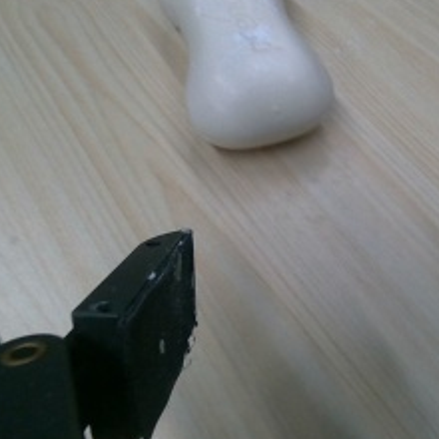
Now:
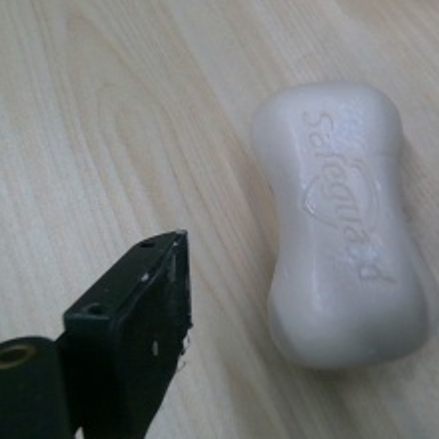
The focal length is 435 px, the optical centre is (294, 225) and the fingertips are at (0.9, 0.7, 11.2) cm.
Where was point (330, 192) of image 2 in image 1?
[222, 0]
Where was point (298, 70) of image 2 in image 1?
out of view
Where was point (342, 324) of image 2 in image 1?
[244, 94]
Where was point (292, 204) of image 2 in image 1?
[193, 18]
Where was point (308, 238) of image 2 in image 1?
[208, 36]
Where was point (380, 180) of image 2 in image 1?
out of view
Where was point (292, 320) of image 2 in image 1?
[203, 114]
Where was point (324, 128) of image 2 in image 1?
out of view
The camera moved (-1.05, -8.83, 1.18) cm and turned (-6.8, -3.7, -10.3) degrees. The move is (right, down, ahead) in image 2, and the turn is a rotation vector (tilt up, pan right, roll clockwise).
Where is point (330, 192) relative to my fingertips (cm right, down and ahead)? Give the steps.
Same point in image 1: (222, 0)
Lens distortion: small
With the camera's turn undone = (222, 0) rotated by (6.8, 3.7, 10.3) degrees = (295, -76)
Disparity in y = -76 - 192 = -268 px
Pixels from centre = -76 - 225 = -301 px
Depth = (focal length × move down - pixels from centre × move ahead) / disparity = (435 × (-8.83) - (-301) × 1.18) / (-268) = (-3841.05 - (-355.18)) / (-268) = -3485.87 / (-268) = 13.0 cm
Right of the camera = (x - centre x) × depth / focal length = (330 - 294) × 13.0 / 435 = 1.1 cm
Down from the camera = (y - centre y) × depth / focal length = (192 - 225) × 13.0 / 435 = -1.0 cm
From the fingertips = (right, down, depth) - fingertips = (1.1, -1.0, 13.0) - (0.9, 0.7, 11.2) = (0.2, -1.7, 1.8) cm
If I closed now, would that point be between the fingertips? no
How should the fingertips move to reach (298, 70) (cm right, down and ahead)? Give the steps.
Same point in image 1: out of view, so can't triangulate
Estimated depth ≈ 17.5 cm
Right of the camera = (x - centre x) × depth / focal length = (298 - 294) × 17.5 / 435 = 0.2 cm
Down from the camera = (y - centre y) × depth / focal length = (70 - 225) × 17.5 / 435 = -6.2 cm
From the fingertips = (right, down, depth) - fingertips = (0.2, -6.2, 17.5) - (0.9, 0.7, 11.2) = (-0.7, -6.9, 6.3) cm
If I closed now, would that point be between the fingertips? no
